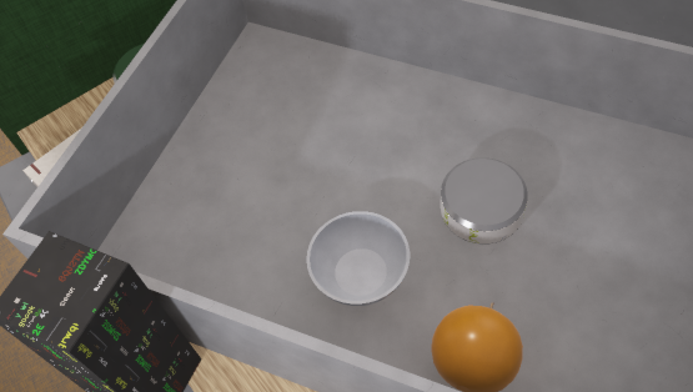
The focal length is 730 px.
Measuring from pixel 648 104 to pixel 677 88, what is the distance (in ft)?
0.13

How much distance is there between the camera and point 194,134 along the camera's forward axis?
32.55 inches

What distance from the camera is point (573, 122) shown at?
789mm

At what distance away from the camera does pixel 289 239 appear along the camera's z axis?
74.5 centimetres

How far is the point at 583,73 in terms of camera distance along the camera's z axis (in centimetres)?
75.2

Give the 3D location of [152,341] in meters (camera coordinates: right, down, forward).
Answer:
(-0.153, 0.115, 0.590)

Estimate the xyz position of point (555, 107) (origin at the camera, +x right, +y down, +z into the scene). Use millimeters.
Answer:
(231, -98, 802)

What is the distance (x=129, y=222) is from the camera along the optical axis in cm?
77.3

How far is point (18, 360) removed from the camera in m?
1.42

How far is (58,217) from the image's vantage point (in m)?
0.69

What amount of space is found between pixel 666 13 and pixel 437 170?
1.181 ft

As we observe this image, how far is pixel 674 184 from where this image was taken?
737mm

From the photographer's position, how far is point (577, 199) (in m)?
0.74

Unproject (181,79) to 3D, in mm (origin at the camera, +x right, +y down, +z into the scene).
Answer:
(-180, -128, 810)
